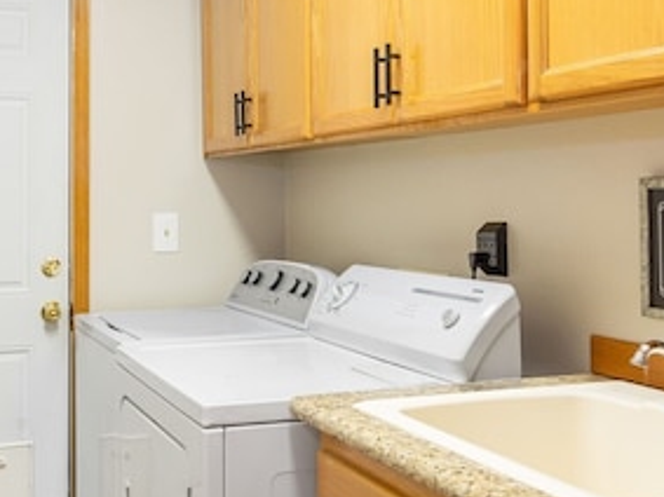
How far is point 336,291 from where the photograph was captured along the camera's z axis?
2.38 meters

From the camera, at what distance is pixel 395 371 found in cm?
192

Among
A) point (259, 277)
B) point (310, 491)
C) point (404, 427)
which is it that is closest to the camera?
point (404, 427)

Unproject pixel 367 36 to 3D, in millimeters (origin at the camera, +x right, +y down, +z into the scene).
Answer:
(73, -456, 1987)

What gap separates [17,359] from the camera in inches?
112

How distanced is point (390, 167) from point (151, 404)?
3.22ft

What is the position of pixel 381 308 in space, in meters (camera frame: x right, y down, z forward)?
(0.11, 0.13, 2.14)

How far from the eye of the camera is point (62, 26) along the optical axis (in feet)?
9.40

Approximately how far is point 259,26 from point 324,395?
4.19 feet

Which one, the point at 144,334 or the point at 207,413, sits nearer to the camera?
the point at 207,413

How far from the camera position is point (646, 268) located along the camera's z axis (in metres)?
1.74

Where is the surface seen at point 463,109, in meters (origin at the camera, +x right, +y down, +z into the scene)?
(0.23, -0.25, 1.68)

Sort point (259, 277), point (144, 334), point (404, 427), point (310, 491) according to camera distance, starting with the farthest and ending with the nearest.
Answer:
point (259, 277), point (144, 334), point (310, 491), point (404, 427)

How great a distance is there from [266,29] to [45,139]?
86 cm

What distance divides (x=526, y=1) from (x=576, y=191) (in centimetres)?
51

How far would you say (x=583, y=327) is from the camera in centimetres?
191

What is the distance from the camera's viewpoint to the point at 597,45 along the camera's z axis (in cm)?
139

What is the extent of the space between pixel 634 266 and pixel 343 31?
80 centimetres

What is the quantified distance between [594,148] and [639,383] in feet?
1.49

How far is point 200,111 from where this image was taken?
307 cm

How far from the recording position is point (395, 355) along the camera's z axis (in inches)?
78.1

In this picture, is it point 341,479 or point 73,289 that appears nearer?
point 341,479

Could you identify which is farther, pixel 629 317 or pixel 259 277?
pixel 259 277
